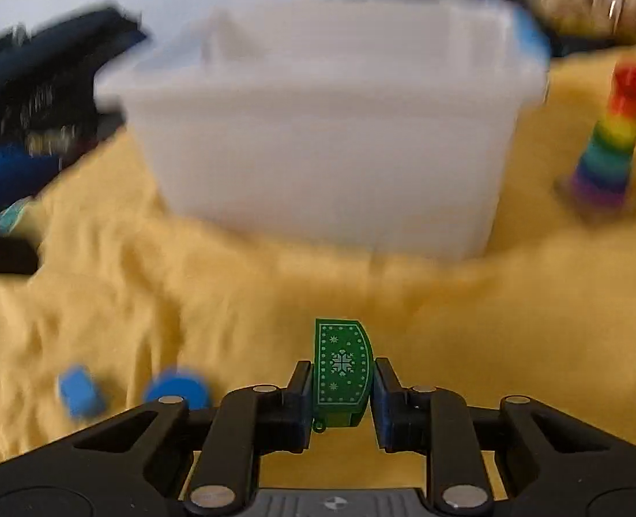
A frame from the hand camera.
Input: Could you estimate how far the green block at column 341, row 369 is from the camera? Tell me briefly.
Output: About 5.0in.
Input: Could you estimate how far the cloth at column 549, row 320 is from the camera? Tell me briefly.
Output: About 8.4in.
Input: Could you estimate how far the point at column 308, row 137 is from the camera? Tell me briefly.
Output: About 8.7in.
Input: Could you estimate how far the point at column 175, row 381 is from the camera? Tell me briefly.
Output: About 8.4in.
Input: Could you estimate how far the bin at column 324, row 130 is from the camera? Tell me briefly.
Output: About 8.5in.
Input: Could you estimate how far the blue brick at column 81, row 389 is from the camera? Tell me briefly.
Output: About 8.1in.
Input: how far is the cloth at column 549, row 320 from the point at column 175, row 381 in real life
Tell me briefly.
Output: ~8.1in
